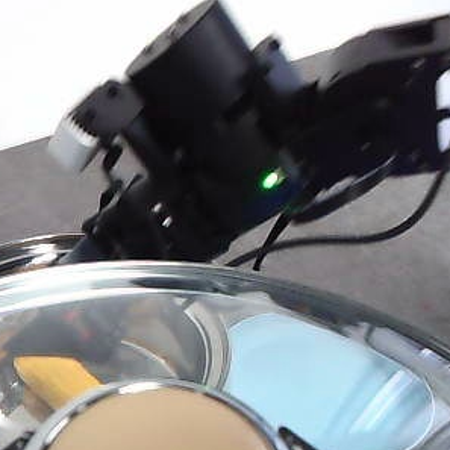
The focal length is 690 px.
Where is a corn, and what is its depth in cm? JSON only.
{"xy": [56, 381], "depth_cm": 19.5}
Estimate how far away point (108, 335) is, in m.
0.201
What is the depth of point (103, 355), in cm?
20.1
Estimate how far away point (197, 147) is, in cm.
35.0
